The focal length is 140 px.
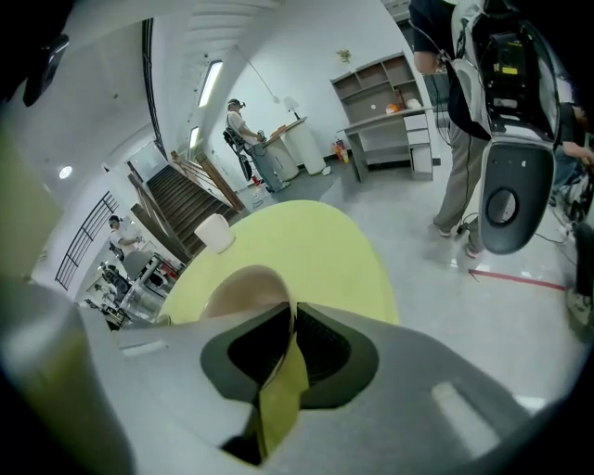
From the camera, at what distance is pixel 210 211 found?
269.0 centimetres

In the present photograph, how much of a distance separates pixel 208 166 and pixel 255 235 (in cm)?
253.6

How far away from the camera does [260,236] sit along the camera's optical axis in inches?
13.35

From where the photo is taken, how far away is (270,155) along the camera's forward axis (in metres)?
2.136

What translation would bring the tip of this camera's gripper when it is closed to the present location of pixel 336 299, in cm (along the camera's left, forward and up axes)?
(-5.3, 3.4, -1.8)

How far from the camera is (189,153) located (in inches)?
150.15

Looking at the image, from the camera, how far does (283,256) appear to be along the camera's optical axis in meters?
0.238

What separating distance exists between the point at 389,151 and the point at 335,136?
760 mm

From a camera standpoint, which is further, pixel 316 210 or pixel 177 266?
pixel 177 266

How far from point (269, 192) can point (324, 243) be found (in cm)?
234.9

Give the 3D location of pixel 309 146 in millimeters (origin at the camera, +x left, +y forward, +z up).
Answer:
(-206, 1693, 1177)

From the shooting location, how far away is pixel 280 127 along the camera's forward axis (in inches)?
70.79

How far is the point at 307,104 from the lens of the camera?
5.051 ft

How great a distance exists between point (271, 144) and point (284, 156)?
294 mm

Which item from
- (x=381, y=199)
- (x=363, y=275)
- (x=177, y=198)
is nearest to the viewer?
(x=363, y=275)

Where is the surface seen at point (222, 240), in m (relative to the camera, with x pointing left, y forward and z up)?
(0.203, 0.372, -0.019)

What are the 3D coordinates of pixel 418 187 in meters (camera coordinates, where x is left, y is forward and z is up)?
(-1.249, 1.105, 0.466)

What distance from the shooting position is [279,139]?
82.97 inches

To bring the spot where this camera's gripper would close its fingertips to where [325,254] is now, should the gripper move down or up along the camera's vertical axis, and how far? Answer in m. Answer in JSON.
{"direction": "up", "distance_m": 0.024}

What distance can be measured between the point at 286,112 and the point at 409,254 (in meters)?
2.523

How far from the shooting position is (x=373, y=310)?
0.115m

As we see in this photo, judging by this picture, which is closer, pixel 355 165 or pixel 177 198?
pixel 355 165

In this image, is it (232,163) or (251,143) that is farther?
(232,163)

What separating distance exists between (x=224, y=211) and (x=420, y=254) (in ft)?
9.974

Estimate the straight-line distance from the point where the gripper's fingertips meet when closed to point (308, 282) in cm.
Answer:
7.3

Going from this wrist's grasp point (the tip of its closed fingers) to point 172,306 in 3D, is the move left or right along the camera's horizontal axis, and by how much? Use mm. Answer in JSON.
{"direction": "left", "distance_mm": 349}

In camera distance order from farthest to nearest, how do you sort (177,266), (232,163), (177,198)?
(232,163) > (177,198) > (177,266)
